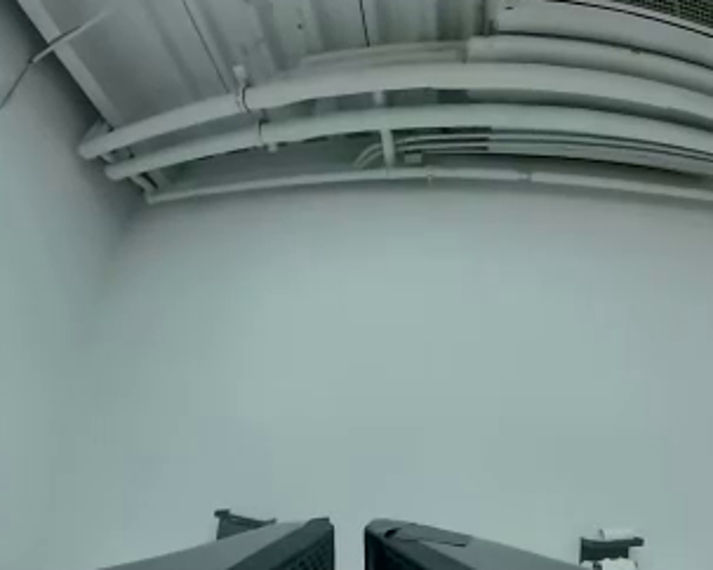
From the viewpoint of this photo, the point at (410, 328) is one hundred twenty-five centimetres away.
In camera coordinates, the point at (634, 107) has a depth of one hundred nineteen centimetres.
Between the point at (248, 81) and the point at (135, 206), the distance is one hundred sixteen centimetres.
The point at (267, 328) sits one hundred thirty-five centimetres from the camera.
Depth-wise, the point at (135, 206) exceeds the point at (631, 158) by fifty-six centimetres.
